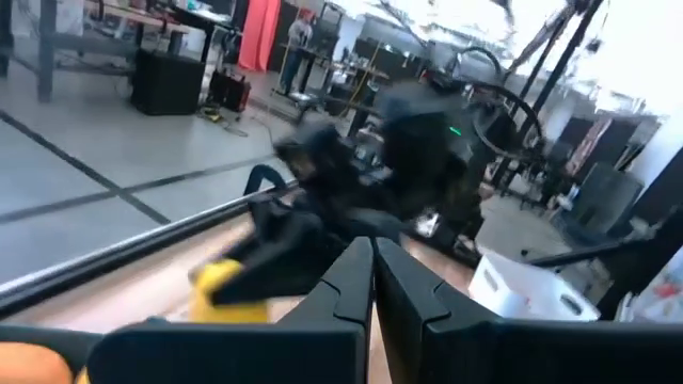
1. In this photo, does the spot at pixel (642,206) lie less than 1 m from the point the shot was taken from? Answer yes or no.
No.
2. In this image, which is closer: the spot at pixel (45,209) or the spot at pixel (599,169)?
The spot at pixel (45,209).
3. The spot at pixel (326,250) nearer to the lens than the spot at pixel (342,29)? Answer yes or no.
Yes.
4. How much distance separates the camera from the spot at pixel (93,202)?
1.9 m.
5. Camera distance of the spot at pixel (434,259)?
0.8 m.
